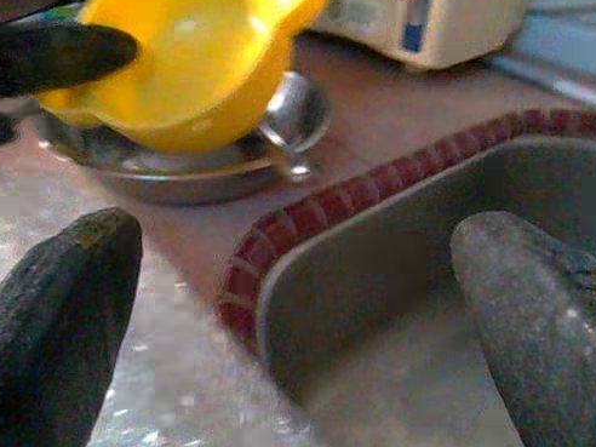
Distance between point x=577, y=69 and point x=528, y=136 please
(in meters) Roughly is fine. 0.13
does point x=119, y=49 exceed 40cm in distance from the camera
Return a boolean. False
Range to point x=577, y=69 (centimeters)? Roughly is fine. 43
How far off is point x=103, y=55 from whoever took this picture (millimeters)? 235
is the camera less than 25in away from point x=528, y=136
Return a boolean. True
